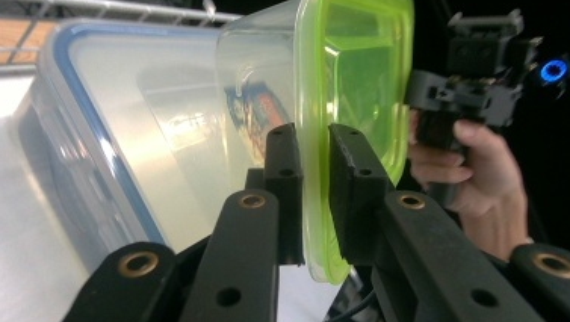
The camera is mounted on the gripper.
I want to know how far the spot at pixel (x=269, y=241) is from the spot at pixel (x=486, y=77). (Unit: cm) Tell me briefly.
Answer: The distance of the spot at pixel (x=269, y=241) from the spot at pixel (x=486, y=77) is about 29.3cm.
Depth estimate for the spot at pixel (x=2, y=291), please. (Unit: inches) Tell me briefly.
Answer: The spot at pixel (x=2, y=291) lies at roughly 10.7in from the camera.
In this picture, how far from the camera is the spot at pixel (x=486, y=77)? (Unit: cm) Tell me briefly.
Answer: The spot at pixel (x=486, y=77) appears at a camera distance of 27.9cm.
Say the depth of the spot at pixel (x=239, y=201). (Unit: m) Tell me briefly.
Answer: From where the picture was taken, the spot at pixel (x=239, y=201) is about 0.075m away.
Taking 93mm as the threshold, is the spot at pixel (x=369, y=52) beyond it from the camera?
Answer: Yes
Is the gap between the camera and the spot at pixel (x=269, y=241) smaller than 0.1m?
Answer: Yes
